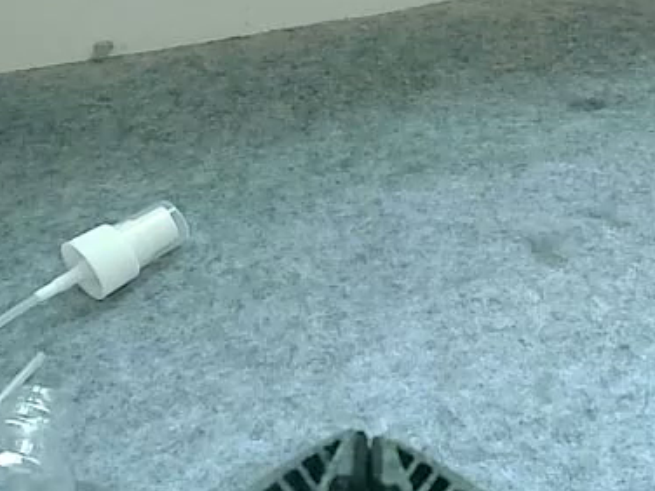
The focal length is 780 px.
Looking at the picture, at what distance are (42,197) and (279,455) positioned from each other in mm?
172

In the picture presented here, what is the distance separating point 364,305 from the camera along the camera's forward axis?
280 millimetres

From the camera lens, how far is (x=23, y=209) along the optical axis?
0.34 metres

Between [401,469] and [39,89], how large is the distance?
350mm

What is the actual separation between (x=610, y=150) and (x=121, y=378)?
0.740 ft

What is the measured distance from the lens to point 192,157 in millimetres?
360

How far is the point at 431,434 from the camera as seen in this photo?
234 millimetres

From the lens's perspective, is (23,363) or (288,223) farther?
(288,223)

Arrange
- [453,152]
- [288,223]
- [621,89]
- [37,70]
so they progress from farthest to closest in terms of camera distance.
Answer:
[37,70]
[621,89]
[453,152]
[288,223]

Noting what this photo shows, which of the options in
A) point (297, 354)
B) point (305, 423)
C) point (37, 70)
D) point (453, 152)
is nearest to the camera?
point (305, 423)

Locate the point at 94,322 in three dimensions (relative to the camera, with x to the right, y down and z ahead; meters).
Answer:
(-0.080, 0.027, 0.286)

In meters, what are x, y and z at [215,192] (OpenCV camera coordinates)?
(-0.046, -0.022, 0.339)

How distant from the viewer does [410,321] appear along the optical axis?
0.891 ft

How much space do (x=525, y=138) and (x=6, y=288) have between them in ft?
0.73

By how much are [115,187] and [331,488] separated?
257 mm

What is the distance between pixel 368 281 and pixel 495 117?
12.5cm

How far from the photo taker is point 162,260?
30.8cm

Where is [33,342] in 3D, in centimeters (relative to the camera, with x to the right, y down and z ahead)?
(-9.9, 3.3, 28.0)

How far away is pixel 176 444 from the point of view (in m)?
0.24

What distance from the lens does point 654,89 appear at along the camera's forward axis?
1.239ft

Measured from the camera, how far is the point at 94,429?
0.25 m

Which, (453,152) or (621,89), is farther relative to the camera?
(621,89)

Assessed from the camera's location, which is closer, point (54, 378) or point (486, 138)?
point (54, 378)
